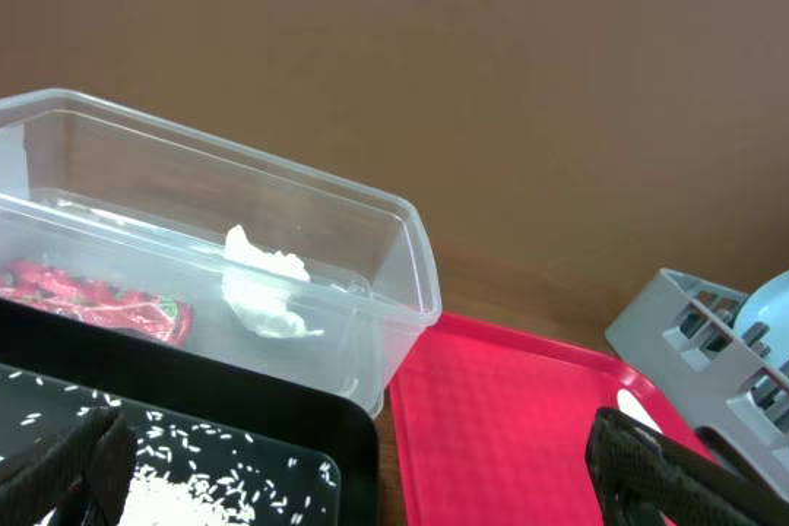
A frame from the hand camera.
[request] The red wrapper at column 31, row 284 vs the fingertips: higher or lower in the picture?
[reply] higher
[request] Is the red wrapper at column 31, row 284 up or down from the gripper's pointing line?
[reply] down
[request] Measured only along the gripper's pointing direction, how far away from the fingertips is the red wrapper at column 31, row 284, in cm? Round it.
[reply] 19
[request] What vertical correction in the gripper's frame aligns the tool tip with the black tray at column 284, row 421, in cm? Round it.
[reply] down 14
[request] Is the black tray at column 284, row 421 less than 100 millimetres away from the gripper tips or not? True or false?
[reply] false
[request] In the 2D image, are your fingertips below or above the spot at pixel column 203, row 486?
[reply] above
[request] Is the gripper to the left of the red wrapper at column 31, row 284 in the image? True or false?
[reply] false
